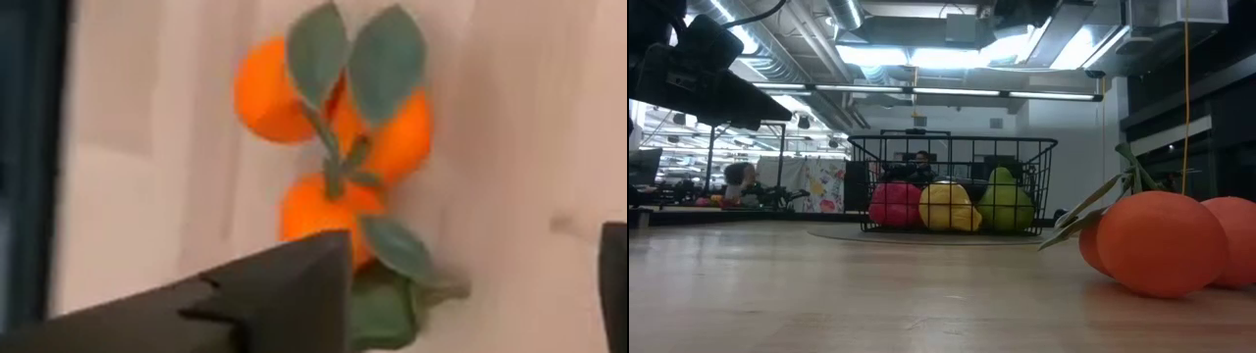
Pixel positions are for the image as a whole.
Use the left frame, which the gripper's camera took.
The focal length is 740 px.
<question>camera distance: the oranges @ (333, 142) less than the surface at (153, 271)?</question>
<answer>yes</answer>
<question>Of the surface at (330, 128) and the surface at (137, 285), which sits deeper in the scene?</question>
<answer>the surface at (137, 285)</answer>
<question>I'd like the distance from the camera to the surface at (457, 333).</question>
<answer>33.2cm</answer>
